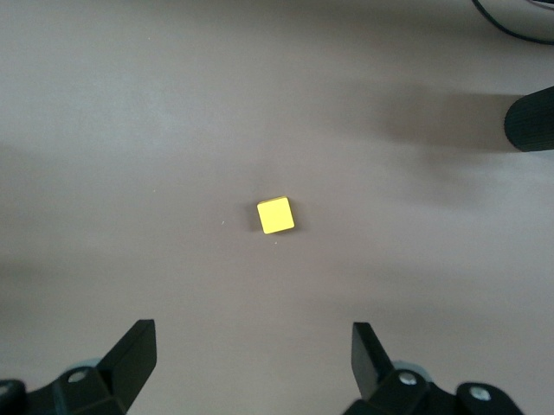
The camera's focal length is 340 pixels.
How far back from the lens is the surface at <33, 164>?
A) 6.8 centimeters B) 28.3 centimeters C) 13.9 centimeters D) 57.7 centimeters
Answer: D) 57.7 centimeters
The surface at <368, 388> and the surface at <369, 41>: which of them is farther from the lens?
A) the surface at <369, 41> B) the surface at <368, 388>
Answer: A) the surface at <369, 41>
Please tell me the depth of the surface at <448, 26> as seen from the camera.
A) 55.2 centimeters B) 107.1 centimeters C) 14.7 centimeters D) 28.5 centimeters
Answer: A) 55.2 centimeters
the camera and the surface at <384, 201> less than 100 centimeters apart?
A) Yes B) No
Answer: A) Yes
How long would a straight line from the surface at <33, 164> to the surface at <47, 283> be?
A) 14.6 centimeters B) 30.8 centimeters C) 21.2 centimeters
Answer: C) 21.2 centimeters
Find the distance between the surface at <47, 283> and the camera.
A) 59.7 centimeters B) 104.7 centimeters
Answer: A) 59.7 centimeters
